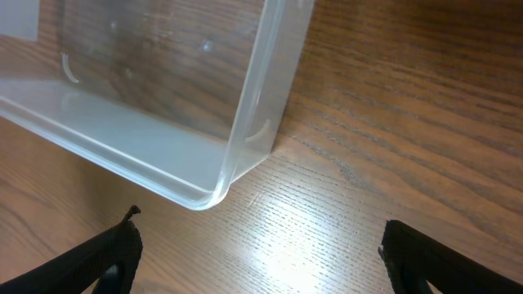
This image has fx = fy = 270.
Move the jaws to point at the container near x=145, y=81: how far each way? A rough figure will do.
118 mm to the left, 19 mm up
How much approach distance remains between the fingertips and the container near x=145, y=81? A rough figure will do.
203 mm
